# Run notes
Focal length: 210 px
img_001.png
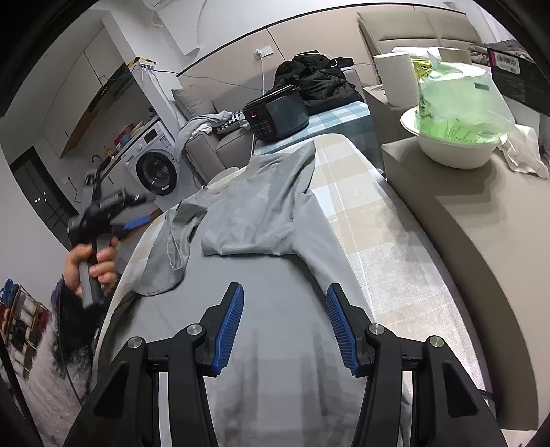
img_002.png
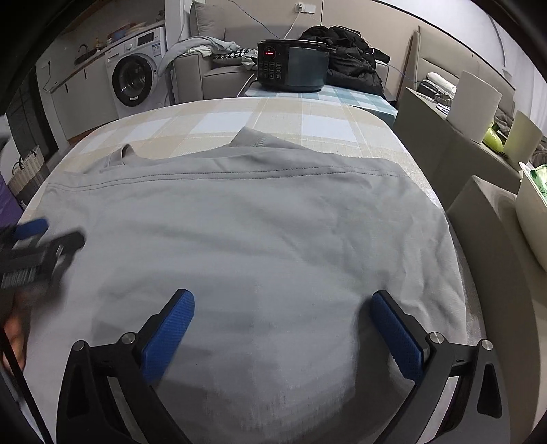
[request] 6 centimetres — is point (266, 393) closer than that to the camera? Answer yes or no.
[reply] no
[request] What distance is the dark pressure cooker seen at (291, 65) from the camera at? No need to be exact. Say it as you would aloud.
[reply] fifty-five centimetres
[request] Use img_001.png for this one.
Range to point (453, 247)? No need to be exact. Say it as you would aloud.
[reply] sixteen centimetres
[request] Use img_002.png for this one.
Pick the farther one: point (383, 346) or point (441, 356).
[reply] point (383, 346)
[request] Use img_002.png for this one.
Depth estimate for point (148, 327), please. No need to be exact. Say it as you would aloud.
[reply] seven centimetres
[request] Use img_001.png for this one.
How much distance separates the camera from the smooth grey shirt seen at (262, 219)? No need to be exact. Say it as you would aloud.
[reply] thirty-five centimetres
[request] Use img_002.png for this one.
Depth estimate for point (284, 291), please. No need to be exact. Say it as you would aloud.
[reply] eleven centimetres
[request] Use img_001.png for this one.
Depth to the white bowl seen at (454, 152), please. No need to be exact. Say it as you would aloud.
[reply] fifteen centimetres
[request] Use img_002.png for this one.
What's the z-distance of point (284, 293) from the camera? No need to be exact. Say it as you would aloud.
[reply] eleven centimetres
